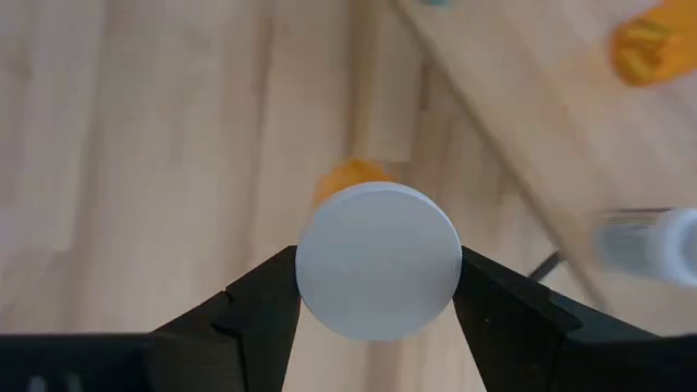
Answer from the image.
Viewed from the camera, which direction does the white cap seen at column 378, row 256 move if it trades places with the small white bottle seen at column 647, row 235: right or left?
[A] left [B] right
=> B
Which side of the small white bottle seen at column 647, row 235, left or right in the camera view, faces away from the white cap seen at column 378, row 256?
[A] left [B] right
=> B
